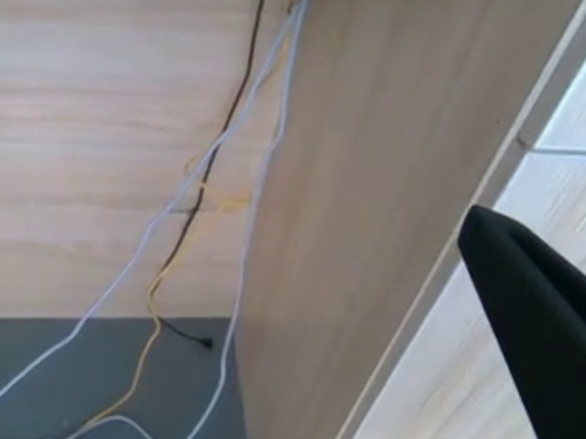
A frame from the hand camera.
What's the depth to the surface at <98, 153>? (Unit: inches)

Roughly 35.9 inches

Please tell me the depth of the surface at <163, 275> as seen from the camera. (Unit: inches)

Roughly 43.5 inches

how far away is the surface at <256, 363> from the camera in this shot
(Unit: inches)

Roughly 39.9 inches

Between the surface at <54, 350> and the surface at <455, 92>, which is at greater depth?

The surface at <54, 350>

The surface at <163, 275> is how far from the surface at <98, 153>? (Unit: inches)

Roughly 11.0 inches

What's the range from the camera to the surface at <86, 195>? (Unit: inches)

Roughly 37.7 inches

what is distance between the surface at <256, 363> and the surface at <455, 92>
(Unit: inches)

Roughly 24.9 inches

